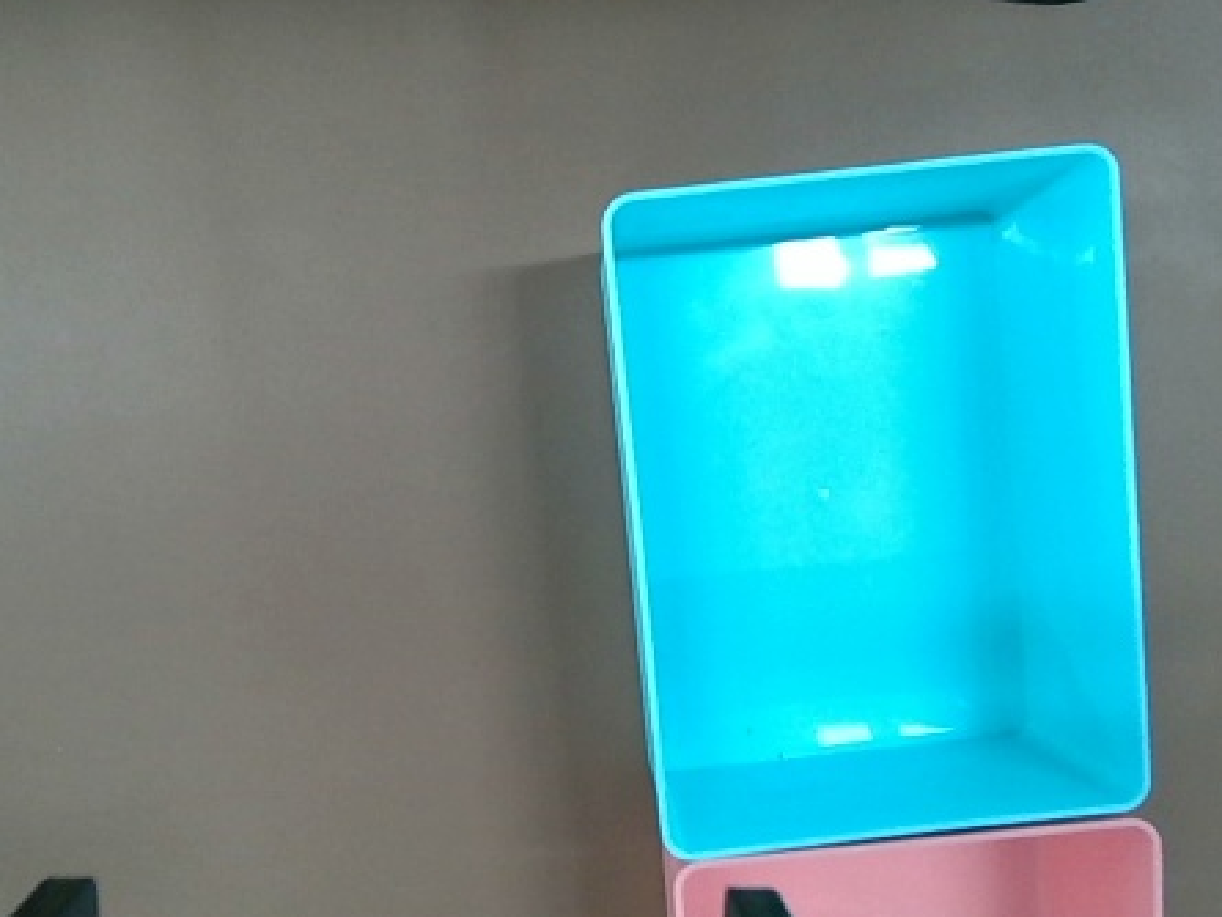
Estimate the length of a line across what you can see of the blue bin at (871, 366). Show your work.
Real size ~ 25.2 cm
Edge pixels: (630, 528), (1133, 478)
Size in the image = sqrt((1133 - 630)**2 + (528 - 478)**2) = 505 px
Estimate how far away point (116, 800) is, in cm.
62.2
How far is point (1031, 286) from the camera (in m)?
0.568
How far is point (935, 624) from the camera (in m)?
0.612
